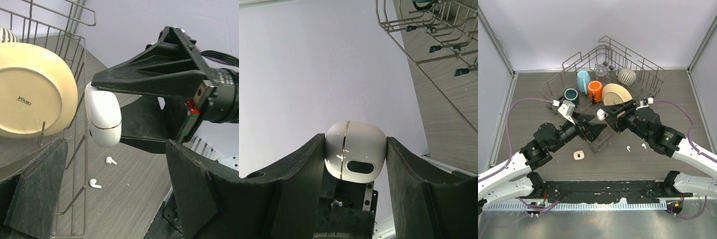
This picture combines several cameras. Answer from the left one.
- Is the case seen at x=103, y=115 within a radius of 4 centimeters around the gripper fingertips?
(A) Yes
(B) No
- (A)
